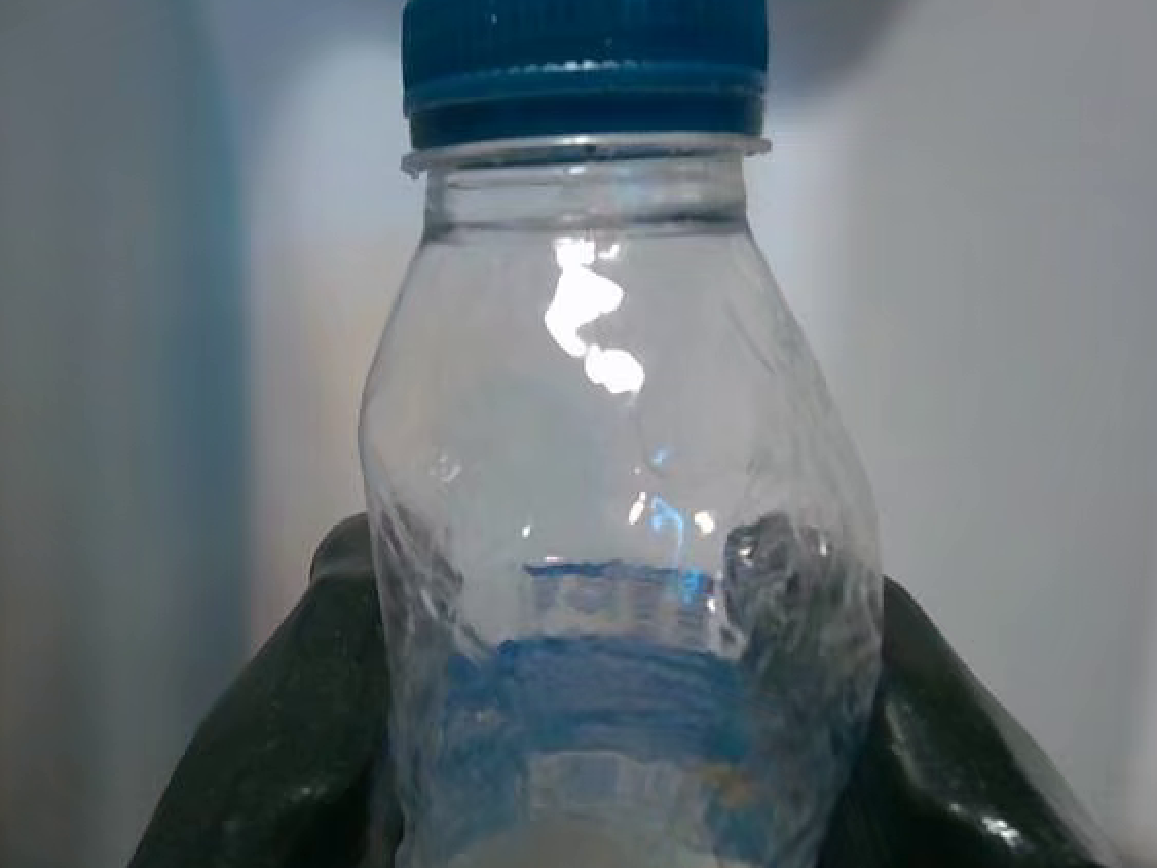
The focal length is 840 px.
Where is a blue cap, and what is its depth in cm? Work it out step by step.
Position in the image: (584, 50)
Edges: (403, 60), (766, 44)
Apparent size = √((766 − 403)² + (60 − 44)²) = 363 px
True size ≈ 2.7 cm
Distance from the camera = focal length × true size ÷ apparent size = 840 × 2.7 ÷ 363 = 6.2 cm
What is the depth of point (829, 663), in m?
0.06
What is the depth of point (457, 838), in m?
0.06
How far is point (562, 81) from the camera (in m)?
0.06
